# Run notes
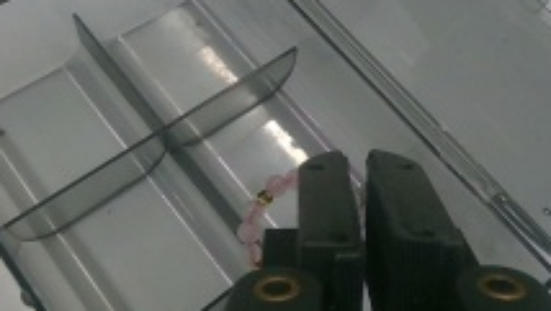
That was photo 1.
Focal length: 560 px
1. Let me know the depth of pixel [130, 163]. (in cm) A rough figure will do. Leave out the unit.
19
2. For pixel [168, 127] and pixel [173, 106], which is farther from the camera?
pixel [173, 106]
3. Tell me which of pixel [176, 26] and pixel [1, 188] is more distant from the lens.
pixel [176, 26]
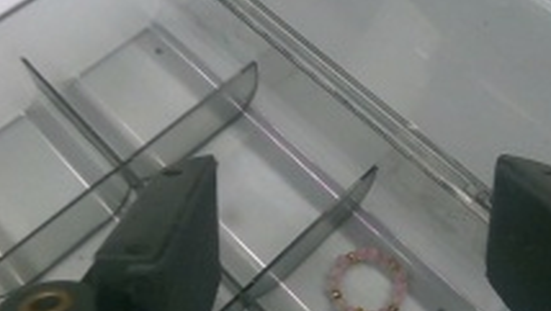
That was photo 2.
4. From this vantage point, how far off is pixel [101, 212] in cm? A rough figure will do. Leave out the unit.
19
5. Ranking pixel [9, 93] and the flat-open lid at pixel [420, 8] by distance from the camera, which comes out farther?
flat-open lid at pixel [420, 8]
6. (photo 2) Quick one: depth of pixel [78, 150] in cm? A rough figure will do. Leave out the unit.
21
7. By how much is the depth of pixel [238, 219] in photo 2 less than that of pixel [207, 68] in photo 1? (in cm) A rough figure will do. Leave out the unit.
3
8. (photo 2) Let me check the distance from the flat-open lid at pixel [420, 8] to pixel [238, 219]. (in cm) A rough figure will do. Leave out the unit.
12
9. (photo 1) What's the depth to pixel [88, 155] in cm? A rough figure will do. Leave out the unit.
21
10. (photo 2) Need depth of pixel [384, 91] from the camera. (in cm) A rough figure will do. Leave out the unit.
22
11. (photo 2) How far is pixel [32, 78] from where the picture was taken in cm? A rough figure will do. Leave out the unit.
21
